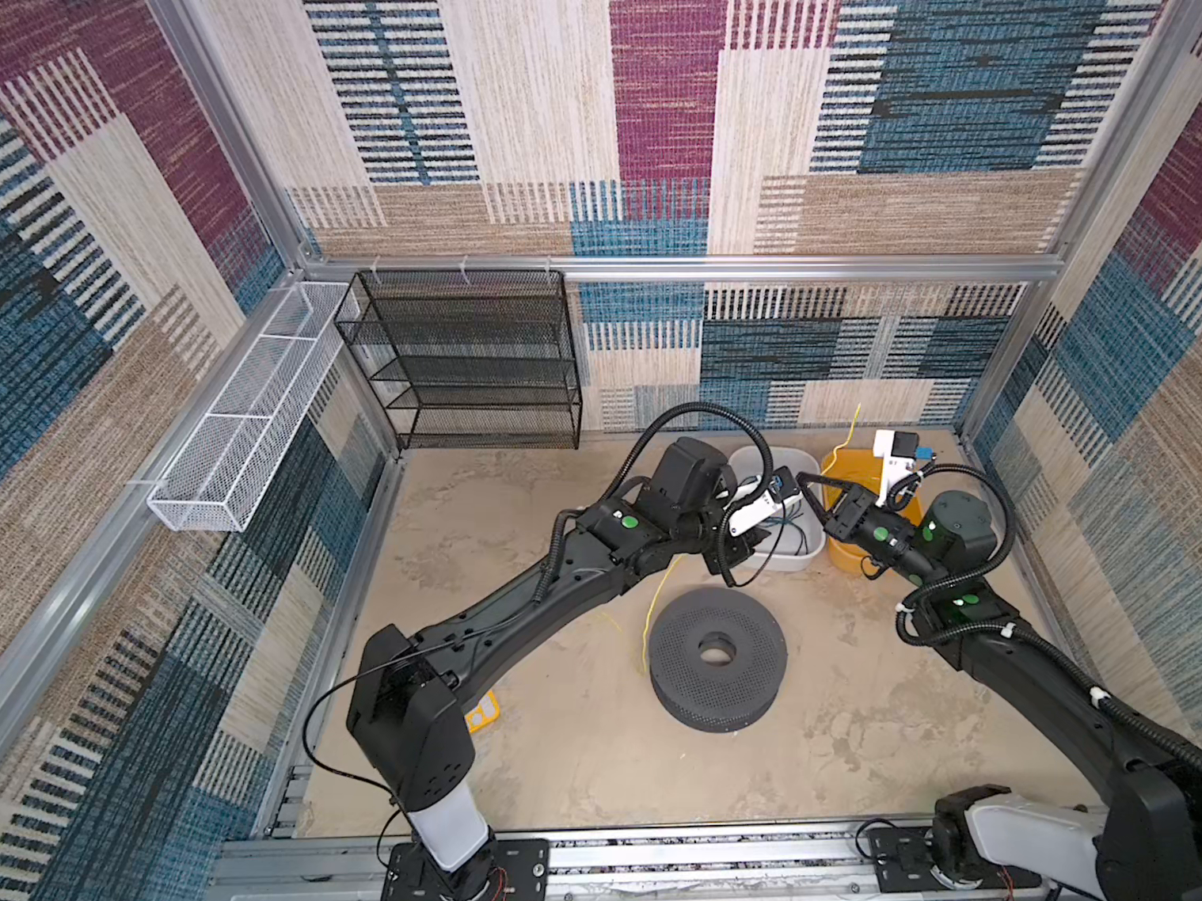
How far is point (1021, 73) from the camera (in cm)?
79.4
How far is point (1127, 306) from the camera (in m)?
0.855
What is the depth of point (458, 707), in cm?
43.6
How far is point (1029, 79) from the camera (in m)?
0.800
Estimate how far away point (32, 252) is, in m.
0.549
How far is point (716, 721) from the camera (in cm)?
86.3
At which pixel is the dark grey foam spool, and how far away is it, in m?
(694, 693), 0.824 m
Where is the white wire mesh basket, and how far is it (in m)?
(216, 483), 0.709 m
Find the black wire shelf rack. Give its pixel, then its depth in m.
(454, 359), 1.123 m
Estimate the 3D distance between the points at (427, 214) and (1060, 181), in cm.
95.7
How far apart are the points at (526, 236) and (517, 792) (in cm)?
81.9
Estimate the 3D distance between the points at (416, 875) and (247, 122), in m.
1.002
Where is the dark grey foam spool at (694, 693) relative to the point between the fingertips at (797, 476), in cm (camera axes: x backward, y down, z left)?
-6.4, 29.7, 12.6
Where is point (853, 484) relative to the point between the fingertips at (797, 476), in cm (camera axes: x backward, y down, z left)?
5.4, 1.1, -5.4
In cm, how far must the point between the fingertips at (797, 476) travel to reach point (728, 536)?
14.1
